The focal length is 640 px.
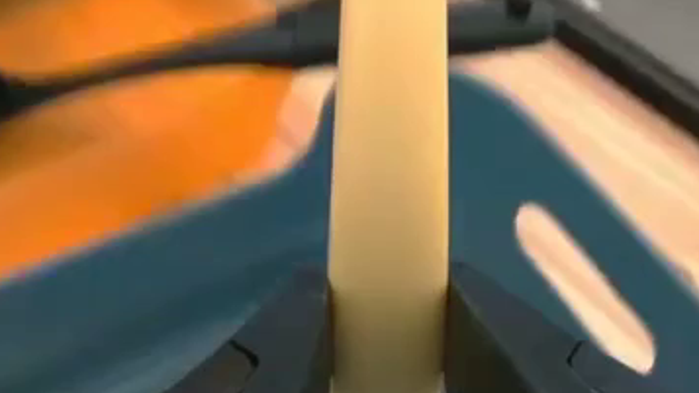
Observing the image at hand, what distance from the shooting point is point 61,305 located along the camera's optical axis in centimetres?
21.4

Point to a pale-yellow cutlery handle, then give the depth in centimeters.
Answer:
[394,118], 9.7 centimeters

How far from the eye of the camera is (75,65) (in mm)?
353

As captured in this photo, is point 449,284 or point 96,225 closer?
point 449,284

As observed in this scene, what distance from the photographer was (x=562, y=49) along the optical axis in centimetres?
40.3

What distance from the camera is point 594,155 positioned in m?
0.354

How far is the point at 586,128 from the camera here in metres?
0.366

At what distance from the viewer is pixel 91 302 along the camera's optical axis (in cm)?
22.1

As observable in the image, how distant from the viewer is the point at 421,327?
9.5 centimetres

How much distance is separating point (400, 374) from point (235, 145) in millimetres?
247

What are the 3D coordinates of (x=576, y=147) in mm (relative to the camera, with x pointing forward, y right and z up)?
(356, 127, 27)

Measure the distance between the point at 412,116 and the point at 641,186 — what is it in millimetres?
288

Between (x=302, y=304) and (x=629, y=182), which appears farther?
(x=629, y=182)

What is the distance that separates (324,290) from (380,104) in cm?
3.0

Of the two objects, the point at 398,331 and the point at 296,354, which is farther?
the point at 398,331

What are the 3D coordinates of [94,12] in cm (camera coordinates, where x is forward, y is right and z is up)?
(37.5, -15.4, 11.1)

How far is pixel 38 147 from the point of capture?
12.47 inches

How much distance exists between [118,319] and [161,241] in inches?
1.55
